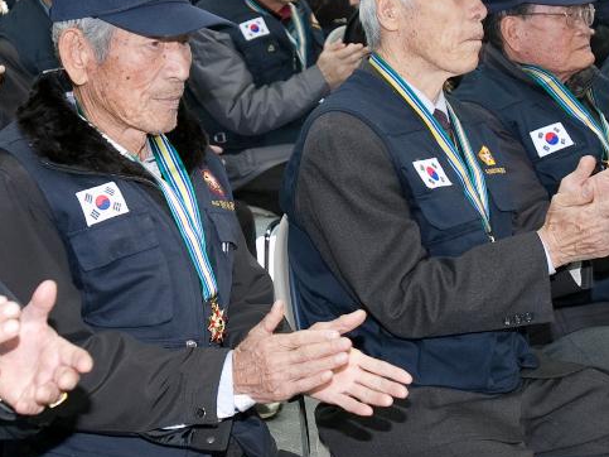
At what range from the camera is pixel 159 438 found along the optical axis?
1.85 metres

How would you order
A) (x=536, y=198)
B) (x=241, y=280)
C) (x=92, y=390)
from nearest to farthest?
(x=92, y=390) < (x=241, y=280) < (x=536, y=198)

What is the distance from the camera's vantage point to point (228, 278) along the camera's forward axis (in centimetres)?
208

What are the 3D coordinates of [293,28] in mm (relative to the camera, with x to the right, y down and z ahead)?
(-38, -665, 4334)

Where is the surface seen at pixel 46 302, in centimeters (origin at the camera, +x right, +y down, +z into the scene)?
(-30, 8, 149)

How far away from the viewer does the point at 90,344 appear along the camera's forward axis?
182cm

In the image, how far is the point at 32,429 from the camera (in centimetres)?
166

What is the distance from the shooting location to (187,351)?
6.06 ft

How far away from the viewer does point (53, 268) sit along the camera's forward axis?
1864 millimetres

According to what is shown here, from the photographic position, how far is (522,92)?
2.71 m

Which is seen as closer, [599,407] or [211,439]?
[211,439]

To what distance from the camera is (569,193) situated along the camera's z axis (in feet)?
7.12

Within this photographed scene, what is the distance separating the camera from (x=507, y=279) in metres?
2.15

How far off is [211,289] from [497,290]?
0.48 m

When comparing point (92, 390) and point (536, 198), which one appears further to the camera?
point (536, 198)

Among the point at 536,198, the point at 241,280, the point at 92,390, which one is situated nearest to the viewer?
the point at 92,390

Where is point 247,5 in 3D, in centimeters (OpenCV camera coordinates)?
(-18, -72, 420)

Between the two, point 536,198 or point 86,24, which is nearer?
point 86,24

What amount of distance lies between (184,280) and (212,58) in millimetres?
1994

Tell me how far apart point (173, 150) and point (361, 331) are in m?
0.49

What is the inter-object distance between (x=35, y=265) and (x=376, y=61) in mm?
817

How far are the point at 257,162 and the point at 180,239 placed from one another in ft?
6.77

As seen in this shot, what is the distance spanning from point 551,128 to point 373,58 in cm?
50
